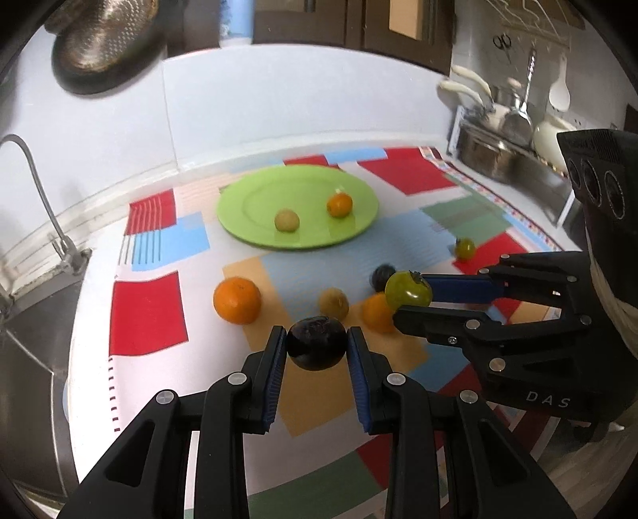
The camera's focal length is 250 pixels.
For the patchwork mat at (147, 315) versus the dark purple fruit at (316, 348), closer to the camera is the dark purple fruit.
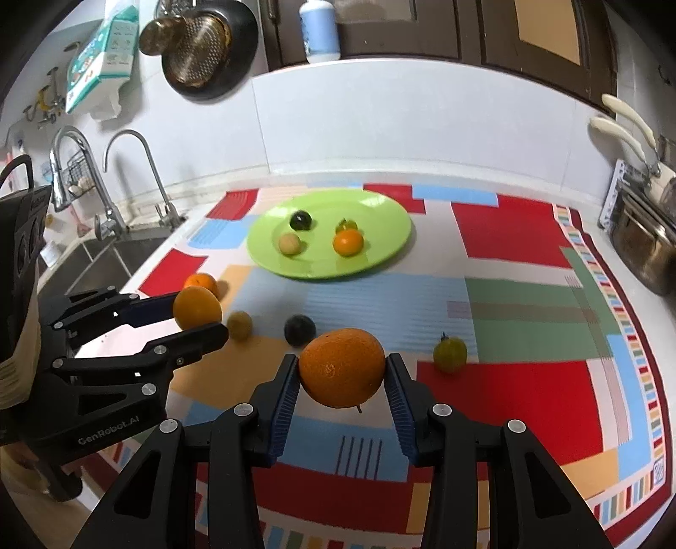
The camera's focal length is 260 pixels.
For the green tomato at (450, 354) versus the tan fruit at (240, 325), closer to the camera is the green tomato.
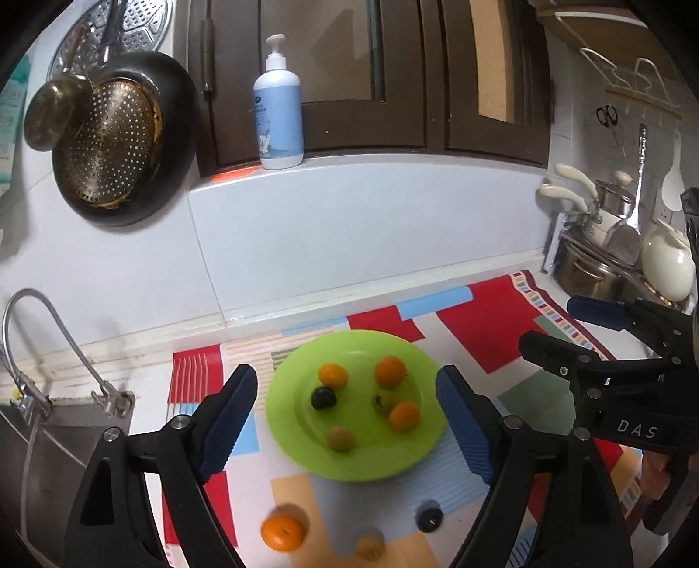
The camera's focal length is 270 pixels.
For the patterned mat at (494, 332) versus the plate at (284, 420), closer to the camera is the plate.
